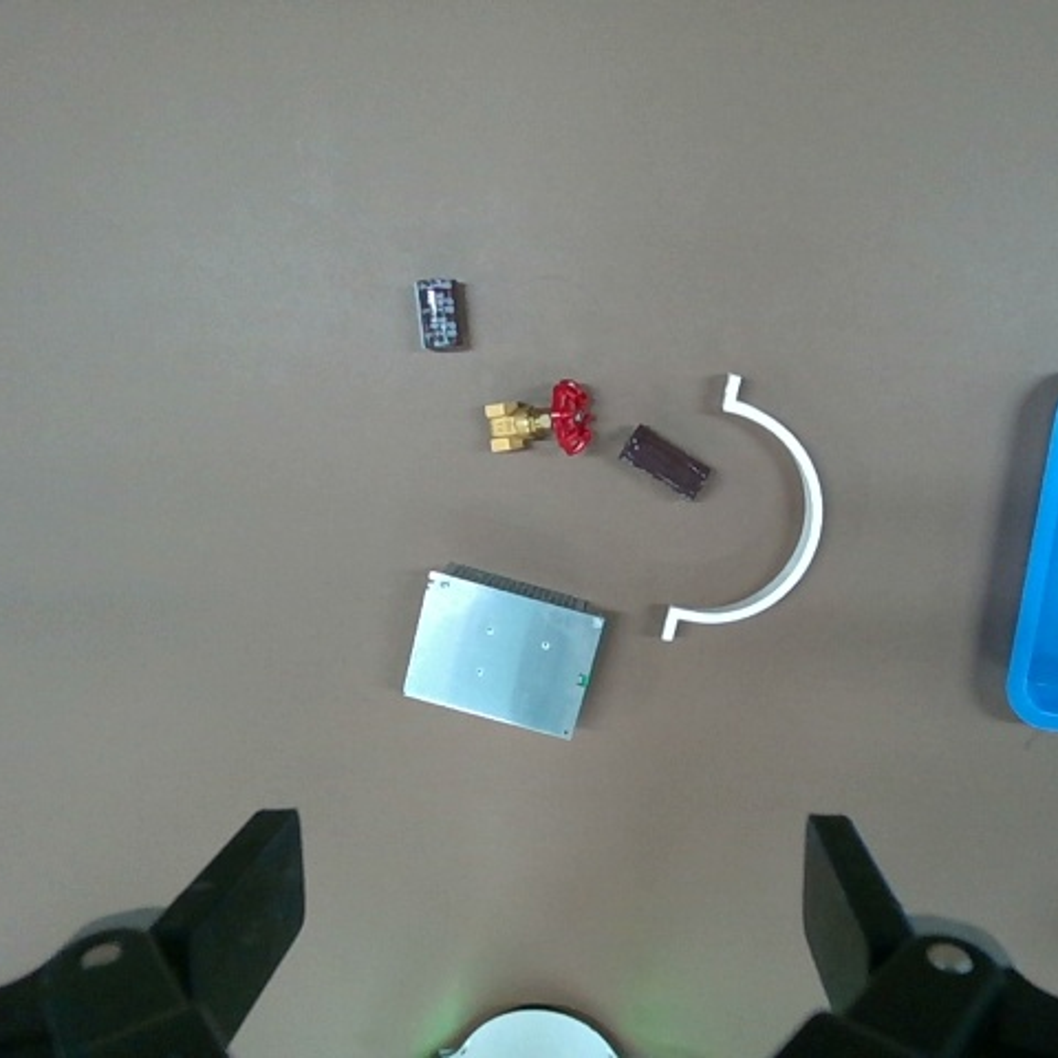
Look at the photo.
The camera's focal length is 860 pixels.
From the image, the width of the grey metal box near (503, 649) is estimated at 13 cm.
